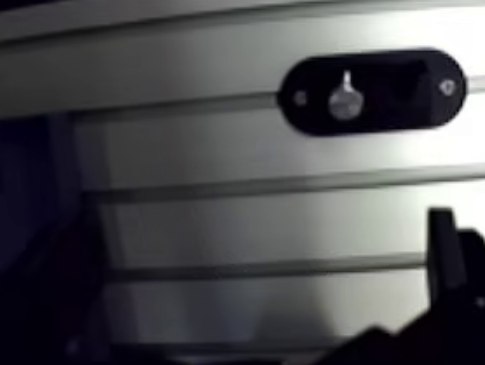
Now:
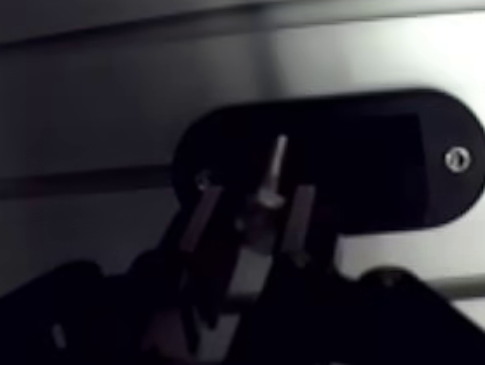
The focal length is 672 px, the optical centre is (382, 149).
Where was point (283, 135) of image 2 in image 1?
[348, 71]
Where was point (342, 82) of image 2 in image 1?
[380, 44]
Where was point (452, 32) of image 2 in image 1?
[443, 17]
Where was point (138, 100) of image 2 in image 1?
[258, 53]
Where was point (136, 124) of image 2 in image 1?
[255, 68]
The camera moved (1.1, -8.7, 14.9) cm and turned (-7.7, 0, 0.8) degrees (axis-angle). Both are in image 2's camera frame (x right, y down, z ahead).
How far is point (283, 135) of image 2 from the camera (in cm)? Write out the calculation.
Match in image 1: (348, 71)
Lens distortion: small
Corrected for the turn = (348, 71) rotated by (7.7, 0, -0.8) degrees = (345, -22)
Disparity in y = -22 − 135 = -157 px
Pixels from centre = -22 − 149 = -171 px
Depth = (focal length × move down − pixels from centre × move ahead) ÷ disparity = (672 × (-8.7) − (-171) × 14.9) ÷ (-157) = (-5846.4 − (-2547.9)) ÷ (-157) = -3298.5 ÷ (-157) = 21.0 cm
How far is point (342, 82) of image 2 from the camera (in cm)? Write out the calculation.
Match in image 1: (380, 44)
Lens distortion: small
Corrected for the turn = (380, 44) rotated by (7.7, 0, -0.8) degrees = (378, -51)
Disparity in y = -51 − 82 = -133 px
Pixels from centre = -51 − 149 = -200 px
Depth = (focal length × move down − pixels from centre × move ahead) ÷ disparity = (672 × (-8.7) − (-200) × 14.9) ÷ (-133) = (-5846.4 − (-2980)) ÷ (-133) = -2866.4 ÷ (-133) = 21.6 cm
